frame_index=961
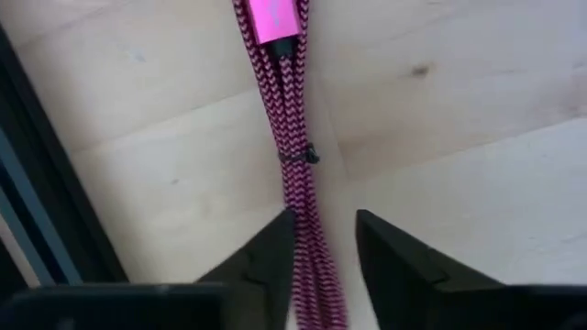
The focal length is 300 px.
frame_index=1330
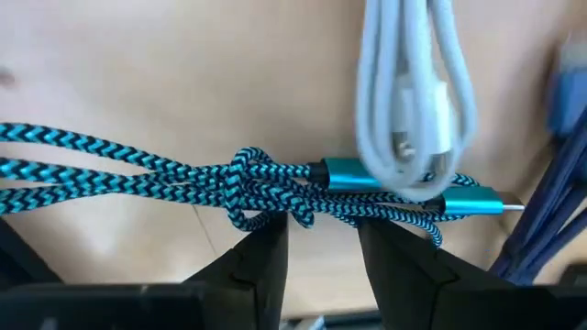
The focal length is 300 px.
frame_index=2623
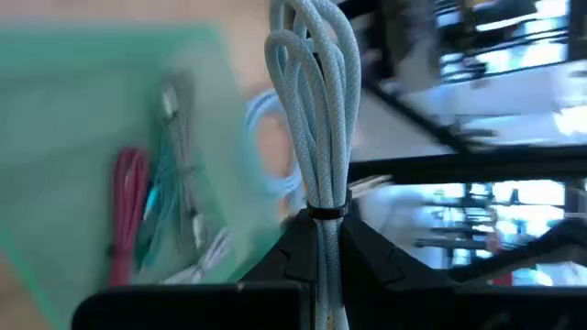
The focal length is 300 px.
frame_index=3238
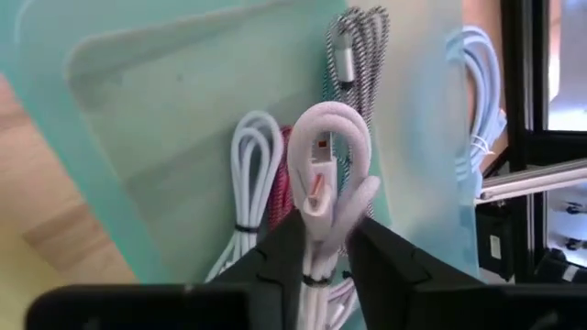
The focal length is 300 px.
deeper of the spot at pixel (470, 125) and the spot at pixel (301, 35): The spot at pixel (470, 125)
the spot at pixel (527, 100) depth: 35.2 centimetres
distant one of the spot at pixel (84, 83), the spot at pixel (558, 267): The spot at pixel (558, 267)
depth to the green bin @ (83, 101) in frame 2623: 22.0 centimetres
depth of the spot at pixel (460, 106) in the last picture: 29.6 centimetres
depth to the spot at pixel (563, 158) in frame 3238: 33.9 centimetres
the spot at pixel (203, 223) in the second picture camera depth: 10.5 centimetres
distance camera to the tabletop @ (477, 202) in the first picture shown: 10.7 centimetres
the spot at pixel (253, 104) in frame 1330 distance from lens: 8.4 centimetres
